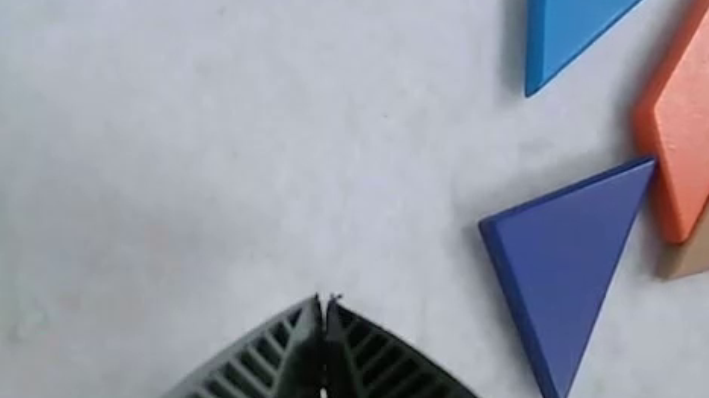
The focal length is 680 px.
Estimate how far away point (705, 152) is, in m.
0.168
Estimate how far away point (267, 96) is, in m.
0.160
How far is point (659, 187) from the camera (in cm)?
16.8
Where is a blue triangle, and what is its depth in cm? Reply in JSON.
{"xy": [556, 245], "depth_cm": 15.9}
